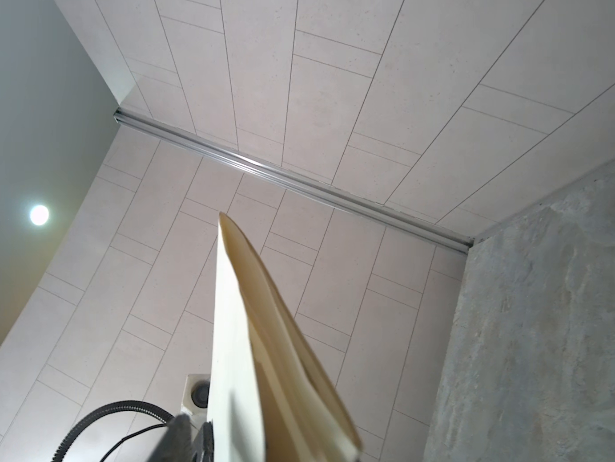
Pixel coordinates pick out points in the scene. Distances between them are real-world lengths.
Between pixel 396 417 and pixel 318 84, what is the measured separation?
63.2 cm

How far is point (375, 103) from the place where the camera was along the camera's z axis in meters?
0.548

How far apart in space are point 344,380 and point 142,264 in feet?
1.810

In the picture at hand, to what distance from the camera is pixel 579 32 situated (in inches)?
15.86

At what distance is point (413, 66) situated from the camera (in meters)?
0.480

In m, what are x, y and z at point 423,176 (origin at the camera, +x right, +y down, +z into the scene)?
(0.220, -0.095, 0.657)

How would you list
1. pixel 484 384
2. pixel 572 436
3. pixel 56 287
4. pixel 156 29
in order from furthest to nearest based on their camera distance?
pixel 56 287
pixel 156 29
pixel 484 384
pixel 572 436

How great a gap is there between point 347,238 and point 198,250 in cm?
37.4

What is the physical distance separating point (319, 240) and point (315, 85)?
1.100 feet

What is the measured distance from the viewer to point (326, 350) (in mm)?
678

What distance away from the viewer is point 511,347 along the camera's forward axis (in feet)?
1.622

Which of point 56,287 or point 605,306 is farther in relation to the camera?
point 56,287

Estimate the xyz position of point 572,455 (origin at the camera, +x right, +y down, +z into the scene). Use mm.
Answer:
(271, 220, 351)

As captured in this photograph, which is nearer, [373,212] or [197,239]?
[197,239]

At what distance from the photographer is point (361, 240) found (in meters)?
0.778

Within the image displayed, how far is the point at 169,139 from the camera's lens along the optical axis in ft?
2.630

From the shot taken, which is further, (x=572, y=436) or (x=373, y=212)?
(x=373, y=212)

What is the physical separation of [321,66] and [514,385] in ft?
1.707

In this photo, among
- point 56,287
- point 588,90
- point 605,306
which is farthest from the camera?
point 56,287

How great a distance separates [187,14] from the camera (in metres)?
0.502

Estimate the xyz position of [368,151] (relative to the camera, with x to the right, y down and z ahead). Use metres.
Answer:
(0.114, -0.143, 0.647)

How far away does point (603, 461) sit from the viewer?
0.325 metres

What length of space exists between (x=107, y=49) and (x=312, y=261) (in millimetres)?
641
